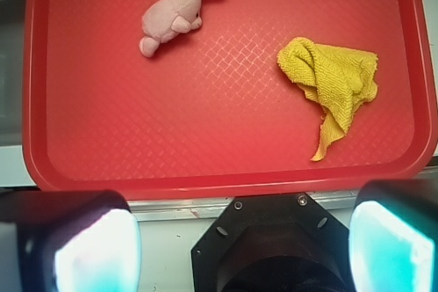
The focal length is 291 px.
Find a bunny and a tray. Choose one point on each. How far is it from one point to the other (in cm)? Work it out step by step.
Bunny: at (174, 16), depth ≈ 29.5 cm
Tray: at (187, 126), depth ≈ 31.1 cm
Gap across the image ≈ 11.4 cm
Depth gap = 31.1 − 29.5 = 1.6 cm
Total distance = √(gap across the image² + depth gap²) = √(11.4² + 1.6²) = 11.5 cm
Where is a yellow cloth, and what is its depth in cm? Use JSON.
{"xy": [332, 87], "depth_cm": 28.4}
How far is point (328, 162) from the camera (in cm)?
30.2
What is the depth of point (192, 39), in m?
0.320
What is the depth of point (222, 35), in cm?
31.8
